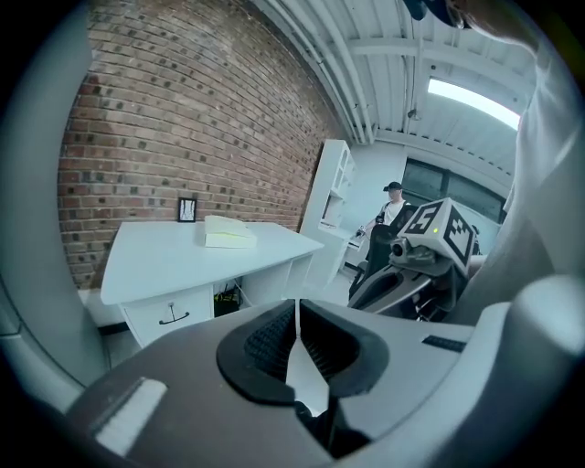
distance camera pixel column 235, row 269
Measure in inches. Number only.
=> 18.8
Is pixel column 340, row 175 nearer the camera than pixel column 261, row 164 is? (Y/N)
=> N.
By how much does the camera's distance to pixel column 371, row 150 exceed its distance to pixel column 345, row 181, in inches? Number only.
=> 13.7
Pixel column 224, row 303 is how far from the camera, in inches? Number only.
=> 42.5
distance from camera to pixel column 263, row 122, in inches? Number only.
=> 36.4
